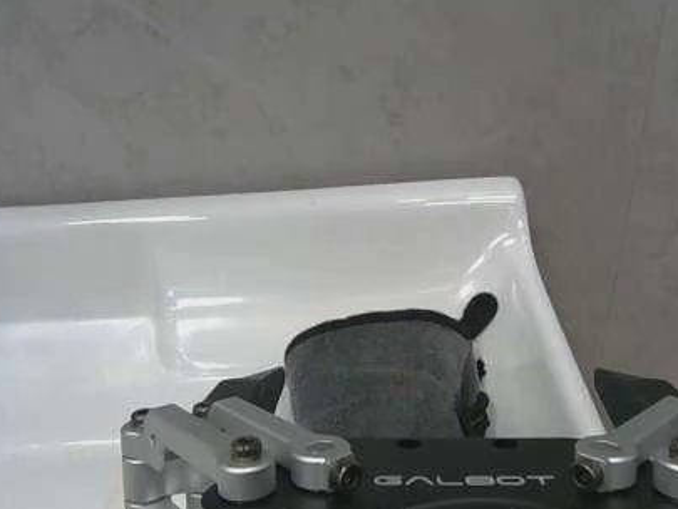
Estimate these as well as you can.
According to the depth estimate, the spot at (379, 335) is 30.9 centimetres from the camera.
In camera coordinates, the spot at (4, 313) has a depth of 41.7 centimetres.
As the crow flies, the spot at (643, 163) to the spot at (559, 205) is 6.1 centimetres.
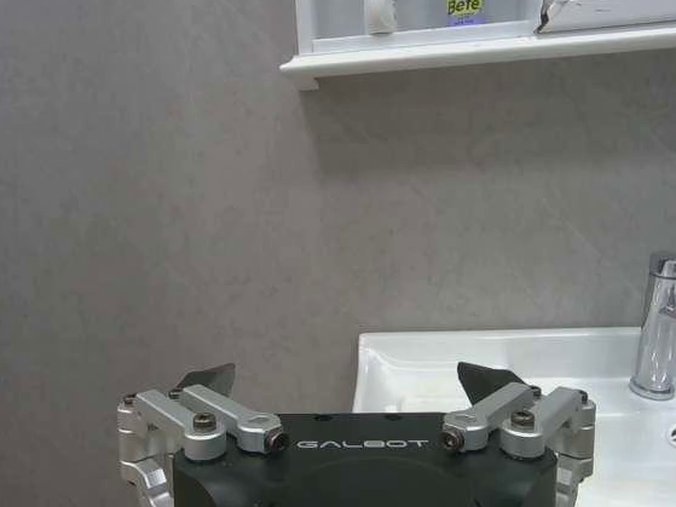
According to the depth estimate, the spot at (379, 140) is 68.8 centimetres from the camera.
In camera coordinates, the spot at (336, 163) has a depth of 69.9 centimetres.
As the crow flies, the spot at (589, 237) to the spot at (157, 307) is 67.0 centimetres.
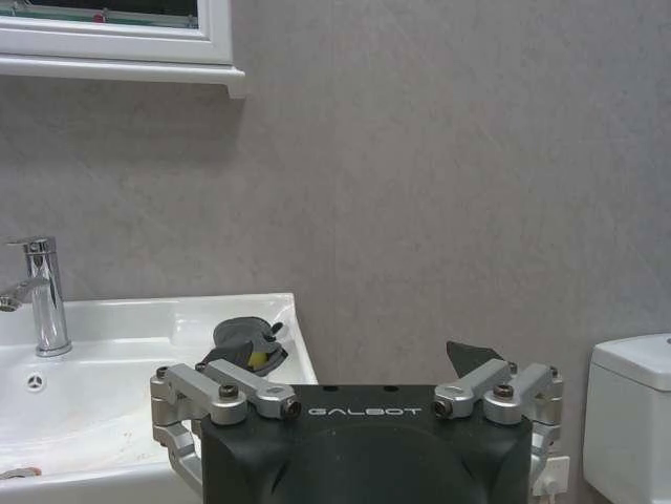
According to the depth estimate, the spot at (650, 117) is 89.2 centimetres from the camera.
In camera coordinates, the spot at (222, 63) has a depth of 63.4 centimetres.
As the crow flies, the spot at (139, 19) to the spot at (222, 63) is 15.3 centimetres.
